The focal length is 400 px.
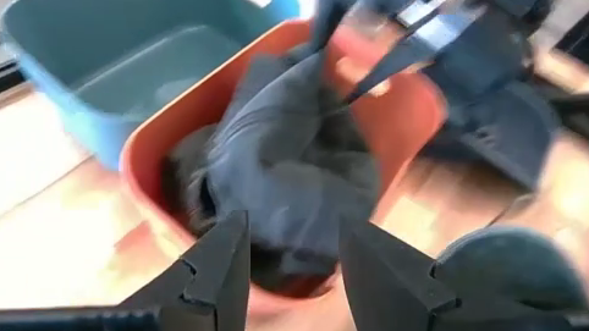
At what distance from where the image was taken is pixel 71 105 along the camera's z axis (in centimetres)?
32.4

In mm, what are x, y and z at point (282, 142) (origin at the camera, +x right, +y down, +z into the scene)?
(-9, -17, 284)

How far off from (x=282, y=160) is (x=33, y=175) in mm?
273

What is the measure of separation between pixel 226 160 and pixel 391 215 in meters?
0.268

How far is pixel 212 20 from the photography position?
0.543 metres

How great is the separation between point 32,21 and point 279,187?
310mm

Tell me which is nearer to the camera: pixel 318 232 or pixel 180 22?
pixel 318 232

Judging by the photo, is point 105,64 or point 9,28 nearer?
point 9,28

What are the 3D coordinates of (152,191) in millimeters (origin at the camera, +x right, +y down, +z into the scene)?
(-123, 22, 331)

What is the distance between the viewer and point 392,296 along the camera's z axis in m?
0.075

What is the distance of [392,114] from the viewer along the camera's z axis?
0.441 metres

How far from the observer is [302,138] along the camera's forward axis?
29.7 cm

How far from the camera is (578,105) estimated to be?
0.615 metres

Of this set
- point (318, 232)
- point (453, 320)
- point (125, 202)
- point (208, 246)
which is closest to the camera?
point (453, 320)

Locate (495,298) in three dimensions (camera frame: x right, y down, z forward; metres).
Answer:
(0.032, 0.021, 0.066)

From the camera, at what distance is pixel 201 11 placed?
21.00 inches

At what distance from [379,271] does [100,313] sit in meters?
0.058

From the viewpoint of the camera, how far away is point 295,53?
329 mm

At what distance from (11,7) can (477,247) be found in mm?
460

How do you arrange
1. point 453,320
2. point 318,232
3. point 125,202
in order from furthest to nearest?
point 125,202
point 318,232
point 453,320

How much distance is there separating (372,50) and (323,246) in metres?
0.245

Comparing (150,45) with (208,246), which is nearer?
(208,246)

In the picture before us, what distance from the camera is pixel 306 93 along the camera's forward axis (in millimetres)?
301
